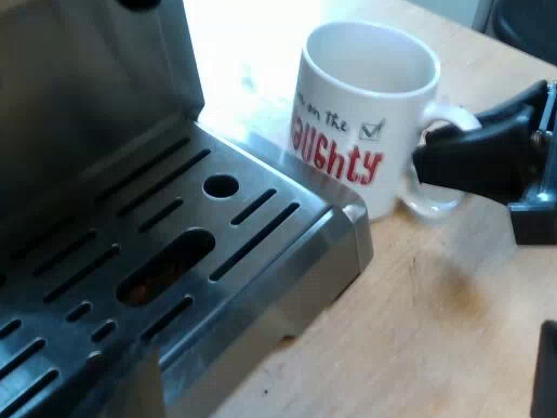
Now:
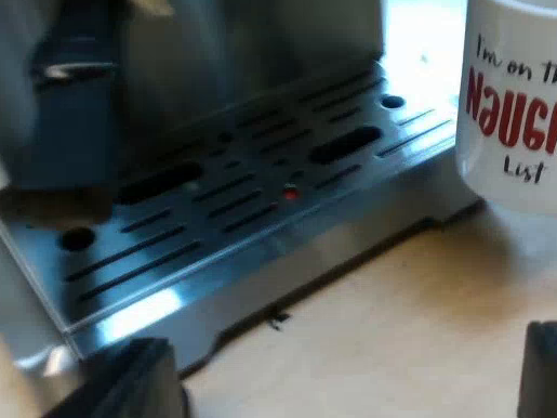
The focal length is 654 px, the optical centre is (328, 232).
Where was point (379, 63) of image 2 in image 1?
[197, 125]
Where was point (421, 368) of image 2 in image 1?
out of view
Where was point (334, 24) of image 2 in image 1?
[130, 89]
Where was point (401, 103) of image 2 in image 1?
[233, 188]
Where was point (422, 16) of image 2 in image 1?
[240, 20]
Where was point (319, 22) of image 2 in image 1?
[108, 92]
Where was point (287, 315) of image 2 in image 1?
out of view
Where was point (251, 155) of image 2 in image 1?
[36, 306]
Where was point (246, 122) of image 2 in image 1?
[23, 249]
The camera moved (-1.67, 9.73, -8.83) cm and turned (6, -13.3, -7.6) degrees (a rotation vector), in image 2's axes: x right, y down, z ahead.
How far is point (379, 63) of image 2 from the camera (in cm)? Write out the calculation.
Match in image 1: (197, 125)
Lens distortion: small
Corrected for the turn = (197, 125) rotated by (-6, 13.3, 7.6) degrees = (361, 190)
Disparity in y = 190 - 63 = 127 px
Pixels from centre = 190 - 232 = -42 px
Depth = (focal length * move down - pixels from centre * move ahead) / disparity = (654 * 9.73 - (-42) * (-8.83)) / 127 = (6363.42 - 370.86) / 127 = 5992.56 / 127 = 47.2 cm
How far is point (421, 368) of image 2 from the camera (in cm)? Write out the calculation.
Match in image 1: out of view, so can't triangulate
Depth: about 35.3 cm
